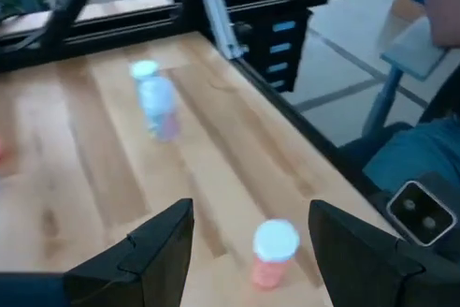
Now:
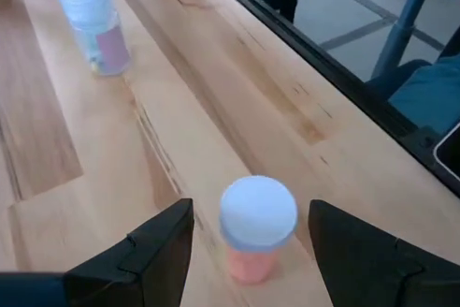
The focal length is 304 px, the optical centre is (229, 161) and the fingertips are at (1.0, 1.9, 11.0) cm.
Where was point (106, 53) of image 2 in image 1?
[164, 128]
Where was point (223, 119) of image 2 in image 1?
[246, 178]
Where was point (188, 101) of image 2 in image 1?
[221, 164]
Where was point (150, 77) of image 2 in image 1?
[193, 144]
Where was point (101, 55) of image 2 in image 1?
[159, 128]
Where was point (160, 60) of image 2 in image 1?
[199, 131]
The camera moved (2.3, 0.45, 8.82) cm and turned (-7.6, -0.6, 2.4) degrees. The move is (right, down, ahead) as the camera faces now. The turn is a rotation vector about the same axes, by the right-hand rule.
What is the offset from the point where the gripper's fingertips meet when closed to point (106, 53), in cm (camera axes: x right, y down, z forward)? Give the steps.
Match in image 1: (164, 128)
Lens distortion: small
Corrected for the turn = (164, 128) rotated by (7.6, 0.6, -2.4) degrees = (164, 89)
Parallax in x = 164 − 106 = 58 px
Pixels from centre = 164 − 229 = -65 px
Depth = (focal length × move right − pixels from centre × move ahead) / parallax = (304 × 2.3 − (-65) × 8.82) / 58 = (699.2 − (-573.3)) / 58 = 1272.5 / 58 = 21.9 cm
Right of the camera = (x − centre x) × depth / focal length = (106 − 229) × 21.9 / 304 = -8.9 cm
Down from the camera = (y − centre y) × depth / focal length = (53 − 161) × 21.9 / 304 = -7.8 cm
Offset = (right, down, depth) − fingertips = (-8.9, -7.8, 21.9) − (1.0, 1.9, 11.0) = (-9.9, -9.7, 10.9) cm
Is that point where the fingertips would close? no
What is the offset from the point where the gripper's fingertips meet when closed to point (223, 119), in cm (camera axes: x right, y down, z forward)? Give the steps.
Match in image 1: (246, 178)
Lens distortion: small
Corrected for the turn = (246, 178) rotated by (7.6, 0.6, -2.4) degrees = (249, 137)
Parallax in x = 249 − 223 = 26 px
Pixels from centre = 249 − 229 = 20 px
Depth = (focal length × move right − pixels from centre × move ahead) / parallax = (304 × 2.3 − 20 × 8.82) / 26 = (699.2 − 176.4) / 26 = 522.8 / 26 = 20.1 cm
Right of the camera = (x − centre x) × depth / focal length = (223 − 229) × 20.1 / 304 = -0.4 cm
Down from the camera = (y − centre y) × depth / focal length = (119 − 161) × 20.1 / 304 = -2.8 cm
Offset = (right, down, depth) − fingertips = (-0.4, -2.8, 20.1) − (1.0, 1.9, 11.0) = (-1.4, -4.7, 9.1) cm
Is that point where the fingertips would close? no
